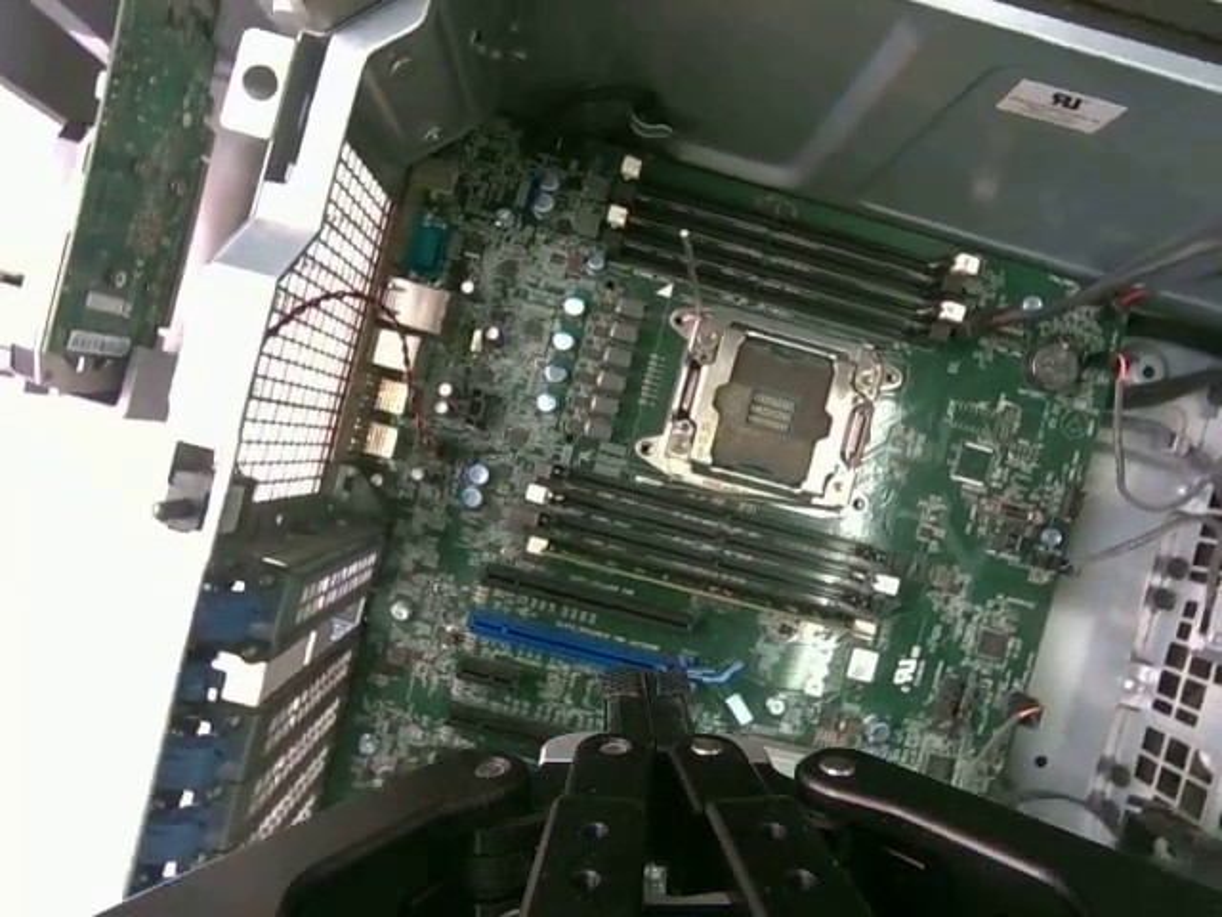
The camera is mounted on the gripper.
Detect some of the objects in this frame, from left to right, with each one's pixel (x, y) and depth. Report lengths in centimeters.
- green circuit board: [123, 260]; 27.8 cm
- black RAM slot: [474, 669]; 31.5 cm
- black RAM slot: [501, 577]; 31.6 cm
- black RAM slot: [531, 732]; 31.8 cm
- blue PCIe slot: [573, 646]; 31.7 cm
- black RAM slot: [585, 549]; 32.2 cm
- black RAM slot: [650, 193]; 31.6 cm
- black RAM slot: [663, 262]; 31.9 cm
- black RAM slot: [692, 524]; 32.4 cm
- black RAM slot: [709, 243]; 31.9 cm
- black RAM slot: [715, 558]; 32.4 cm
- black RAM slot: [827, 541]; 32.5 cm
- green circuit board: [904, 623]; 33.0 cm
- black cable: [1150, 394]; 34.6 cm
- black cable: [1207, 239]; 23.7 cm

